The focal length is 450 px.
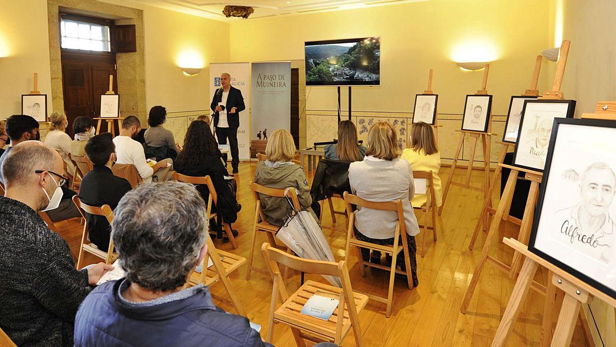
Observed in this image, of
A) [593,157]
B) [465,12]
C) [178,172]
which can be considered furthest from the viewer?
[465,12]

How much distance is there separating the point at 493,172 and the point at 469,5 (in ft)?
9.97

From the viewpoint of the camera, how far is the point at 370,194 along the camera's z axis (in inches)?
128

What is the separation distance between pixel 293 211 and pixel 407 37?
634 cm

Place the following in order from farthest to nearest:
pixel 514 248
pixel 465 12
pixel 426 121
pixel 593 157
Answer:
pixel 465 12
pixel 426 121
pixel 514 248
pixel 593 157

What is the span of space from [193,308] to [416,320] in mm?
2231

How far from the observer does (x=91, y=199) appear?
329cm

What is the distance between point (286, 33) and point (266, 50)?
0.63 m

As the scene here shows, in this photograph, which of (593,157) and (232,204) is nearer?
(593,157)

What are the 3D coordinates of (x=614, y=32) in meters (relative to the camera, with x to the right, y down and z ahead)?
(1.70, -0.78, 2.49)

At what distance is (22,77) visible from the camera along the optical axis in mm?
6914

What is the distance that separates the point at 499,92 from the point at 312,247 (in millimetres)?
6660

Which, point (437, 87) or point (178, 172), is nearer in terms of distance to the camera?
point (178, 172)

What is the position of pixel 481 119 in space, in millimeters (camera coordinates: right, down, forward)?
(2108, -660, 5461)

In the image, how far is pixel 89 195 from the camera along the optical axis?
3293 millimetres

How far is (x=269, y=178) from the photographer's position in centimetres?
373

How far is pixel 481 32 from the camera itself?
806 centimetres

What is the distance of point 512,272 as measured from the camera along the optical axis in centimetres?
273

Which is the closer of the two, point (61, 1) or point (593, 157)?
point (593, 157)

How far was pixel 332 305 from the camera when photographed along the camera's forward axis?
2.27m

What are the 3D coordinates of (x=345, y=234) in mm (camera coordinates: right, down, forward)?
(390, 634, 4711)

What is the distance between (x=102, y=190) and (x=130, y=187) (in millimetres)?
211

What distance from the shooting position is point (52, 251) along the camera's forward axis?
1669mm
